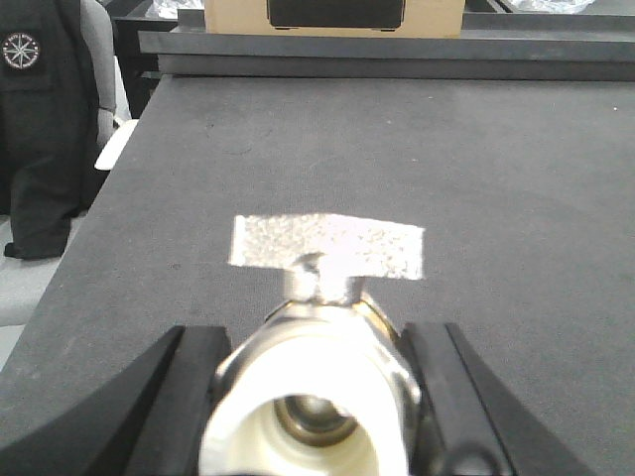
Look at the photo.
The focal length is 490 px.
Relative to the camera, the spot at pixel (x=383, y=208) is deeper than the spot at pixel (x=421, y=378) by 21.2 inches.
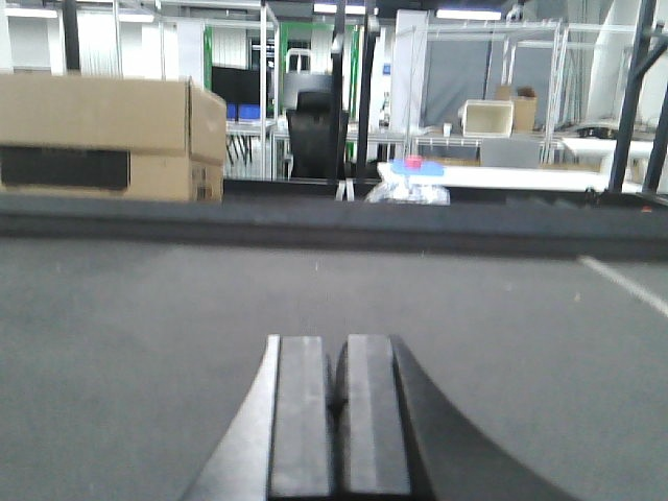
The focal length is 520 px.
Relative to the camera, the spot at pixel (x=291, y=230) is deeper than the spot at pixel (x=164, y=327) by 13.1 inches.
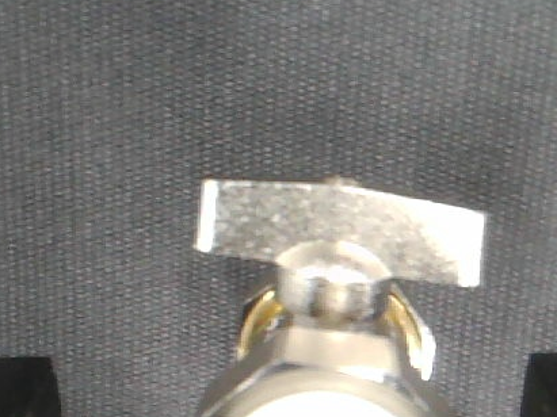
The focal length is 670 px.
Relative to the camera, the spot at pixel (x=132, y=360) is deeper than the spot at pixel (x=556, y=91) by 0.8 inches.
